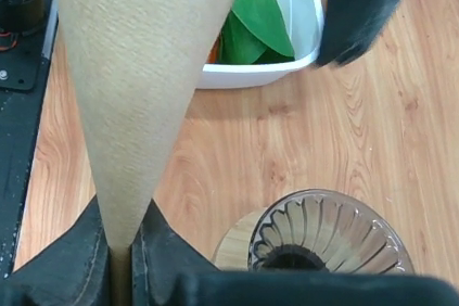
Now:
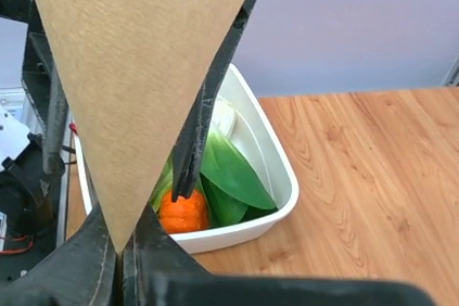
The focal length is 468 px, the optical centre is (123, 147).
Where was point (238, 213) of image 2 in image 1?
[253, 53]
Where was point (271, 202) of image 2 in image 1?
[290, 49]
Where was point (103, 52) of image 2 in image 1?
moved
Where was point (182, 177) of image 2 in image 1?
moved
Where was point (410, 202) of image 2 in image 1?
[426, 82]
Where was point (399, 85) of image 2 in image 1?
out of view
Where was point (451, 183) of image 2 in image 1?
out of view
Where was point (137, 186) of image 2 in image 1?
moved
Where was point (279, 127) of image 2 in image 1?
out of view
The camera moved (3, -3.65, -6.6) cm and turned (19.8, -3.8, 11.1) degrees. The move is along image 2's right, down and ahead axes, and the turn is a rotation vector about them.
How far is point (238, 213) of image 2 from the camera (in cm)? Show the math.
In image 1: (253, 53)
Lens distortion: small
Without the rotation = (253, 53) rotated by (-19.8, 3.8, -11.1) degrees = (279, 189)
Parallax in x = 279 - 238 = 41 px
Pixels from centre = 279 - 123 = 156 px
Depth = (focal length · move right - pixels from centre · move ahead) / parallax = (468 · 3 - 156 · (-6.6)) / 41 = (1404 - (-1029.6)) / 41 = 2433.6 / 41 = 59.4 cm
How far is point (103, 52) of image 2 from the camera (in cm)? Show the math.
In image 1: it moved, so can't triangulate
Depth ≈ 9.7 cm
